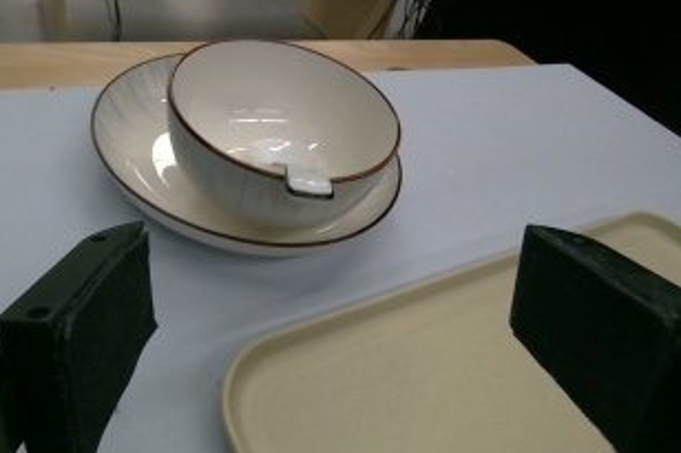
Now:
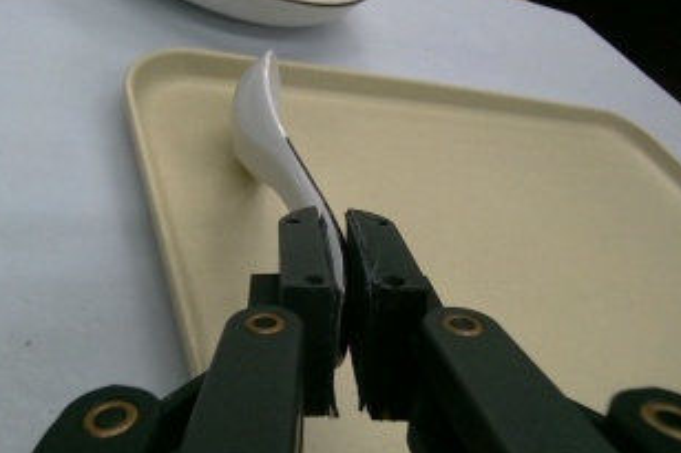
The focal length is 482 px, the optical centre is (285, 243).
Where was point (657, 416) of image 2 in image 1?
on the gripper
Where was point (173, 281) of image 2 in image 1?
out of view
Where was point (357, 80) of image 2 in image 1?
[411, 292]
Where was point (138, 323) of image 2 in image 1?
out of view
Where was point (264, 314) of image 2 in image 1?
on the gripper
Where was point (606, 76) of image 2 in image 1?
[620, 139]
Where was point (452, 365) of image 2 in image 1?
on the gripper
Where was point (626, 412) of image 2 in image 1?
on the gripper
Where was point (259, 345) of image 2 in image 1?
on the gripper
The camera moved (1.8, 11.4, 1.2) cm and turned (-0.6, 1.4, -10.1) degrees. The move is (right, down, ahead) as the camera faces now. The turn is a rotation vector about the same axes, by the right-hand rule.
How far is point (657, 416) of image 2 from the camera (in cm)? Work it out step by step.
Same point in image 1: it moves with the camera, so can't triangulate
Depth by eye ≈ 5.8 cm
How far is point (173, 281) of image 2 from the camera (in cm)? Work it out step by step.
Same point in image 1: out of view, so can't triangulate
Depth by eye ≈ 13.0 cm
